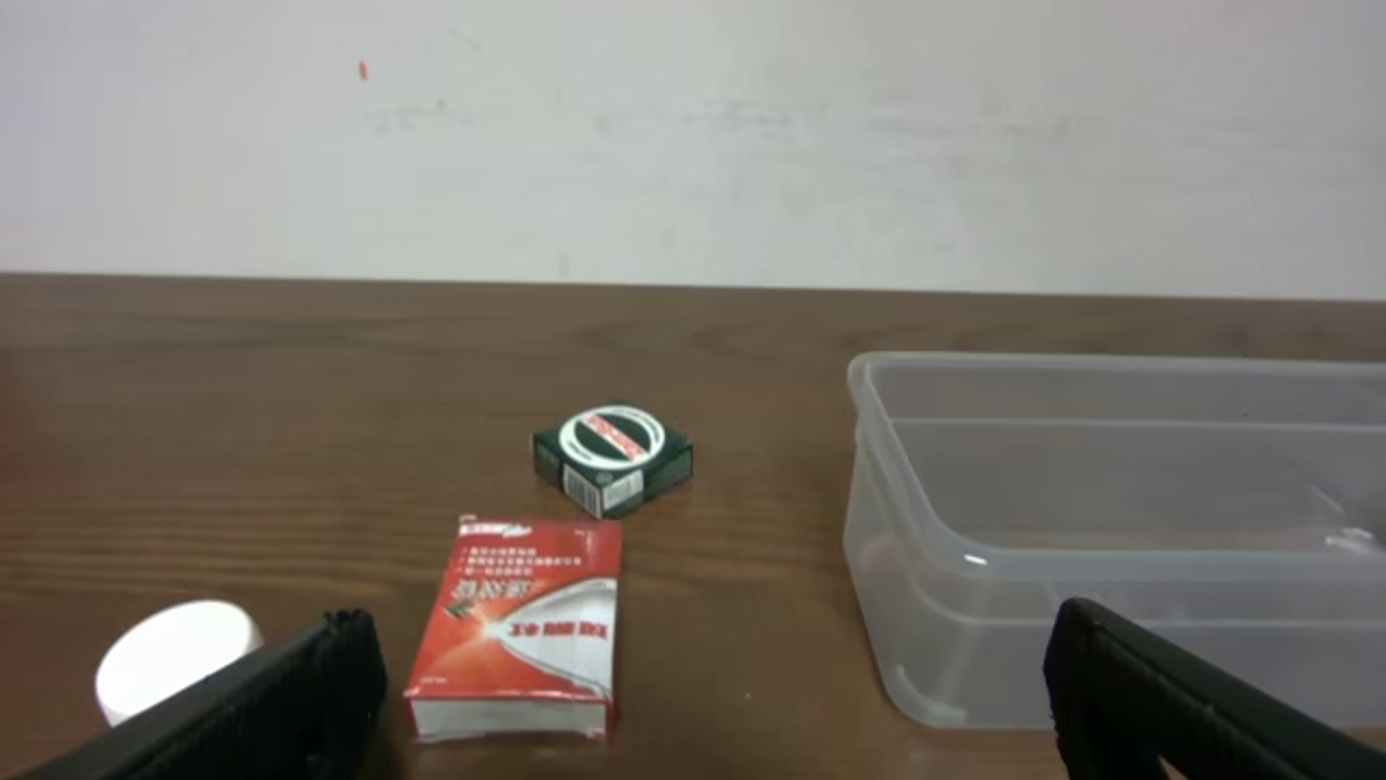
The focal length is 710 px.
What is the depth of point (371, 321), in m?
0.536
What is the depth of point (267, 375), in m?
0.462
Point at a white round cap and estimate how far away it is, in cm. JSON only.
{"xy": [200, 635], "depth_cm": 16.5}
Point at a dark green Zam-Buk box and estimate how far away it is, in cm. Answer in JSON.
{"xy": [613, 458], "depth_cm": 36.1}
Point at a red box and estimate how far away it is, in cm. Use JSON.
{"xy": [512, 668], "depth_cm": 24.8}
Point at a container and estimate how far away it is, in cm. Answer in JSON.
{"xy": [1157, 486], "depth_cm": 34.7}
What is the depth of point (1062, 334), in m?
0.572
